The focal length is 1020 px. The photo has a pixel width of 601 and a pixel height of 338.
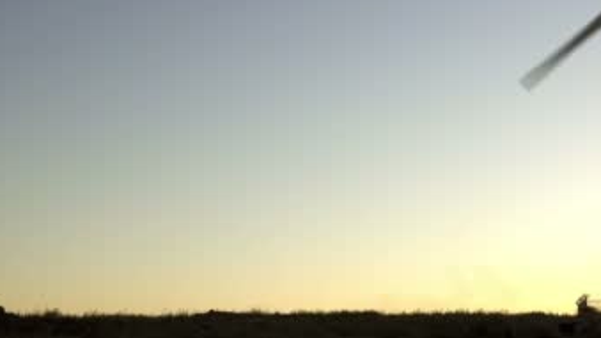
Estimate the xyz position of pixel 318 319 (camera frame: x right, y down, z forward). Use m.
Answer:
(0.98, 8.02, 55.12)

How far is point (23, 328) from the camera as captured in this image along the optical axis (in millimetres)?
35402

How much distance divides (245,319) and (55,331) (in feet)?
58.3

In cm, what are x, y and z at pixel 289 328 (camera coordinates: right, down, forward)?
(-42, 671, 4367)

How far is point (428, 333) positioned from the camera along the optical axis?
4641 cm

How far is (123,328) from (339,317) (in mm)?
24141

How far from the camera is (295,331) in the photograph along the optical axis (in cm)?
4148

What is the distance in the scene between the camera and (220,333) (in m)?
37.5

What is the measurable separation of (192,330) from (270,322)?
31.8 ft

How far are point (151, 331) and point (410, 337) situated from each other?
12.7m

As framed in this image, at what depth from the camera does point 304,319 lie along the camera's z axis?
176ft

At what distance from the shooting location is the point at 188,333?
36473 millimetres

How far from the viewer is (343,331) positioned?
4538 centimetres

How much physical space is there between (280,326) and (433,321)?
10.5 metres

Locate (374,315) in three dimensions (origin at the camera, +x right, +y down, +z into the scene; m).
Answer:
(4.38, 8.60, 60.20)

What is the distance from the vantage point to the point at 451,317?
55069 millimetres

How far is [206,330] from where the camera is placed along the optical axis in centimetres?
3925
